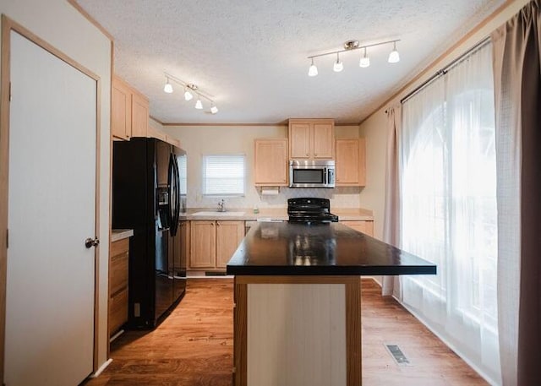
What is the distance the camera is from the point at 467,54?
179 centimetres

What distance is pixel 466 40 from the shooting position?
6.06ft

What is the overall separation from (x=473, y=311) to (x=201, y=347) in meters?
2.14

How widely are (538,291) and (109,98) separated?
9.63 ft

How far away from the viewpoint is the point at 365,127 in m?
4.05

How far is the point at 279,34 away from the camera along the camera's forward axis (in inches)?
72.7

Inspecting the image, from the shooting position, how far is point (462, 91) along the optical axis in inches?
73.2

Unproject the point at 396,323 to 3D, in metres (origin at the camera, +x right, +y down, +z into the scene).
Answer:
(1.24, 1.30, 2.39)

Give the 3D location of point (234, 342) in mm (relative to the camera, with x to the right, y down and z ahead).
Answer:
(-154, 641, 1037)

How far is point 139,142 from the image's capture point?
2336 millimetres

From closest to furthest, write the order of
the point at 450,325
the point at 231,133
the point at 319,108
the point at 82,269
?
the point at 82,269
the point at 450,325
the point at 319,108
the point at 231,133

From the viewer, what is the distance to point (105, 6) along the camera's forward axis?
1.58 meters

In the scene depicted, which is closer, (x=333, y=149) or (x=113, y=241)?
(x=113, y=241)

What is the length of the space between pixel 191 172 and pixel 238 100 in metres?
1.71

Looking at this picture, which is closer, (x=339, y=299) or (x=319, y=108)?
(x=339, y=299)

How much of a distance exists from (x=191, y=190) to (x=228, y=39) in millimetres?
2881

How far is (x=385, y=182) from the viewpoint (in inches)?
125

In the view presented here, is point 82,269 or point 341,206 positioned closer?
point 82,269

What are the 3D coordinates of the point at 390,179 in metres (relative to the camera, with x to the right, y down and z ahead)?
(1.43, -0.16, 2.89)

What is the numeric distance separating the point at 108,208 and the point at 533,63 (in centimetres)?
278

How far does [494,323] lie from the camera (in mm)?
1568

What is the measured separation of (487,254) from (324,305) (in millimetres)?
1375

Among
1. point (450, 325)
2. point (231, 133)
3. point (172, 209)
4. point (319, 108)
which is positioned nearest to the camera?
point (450, 325)
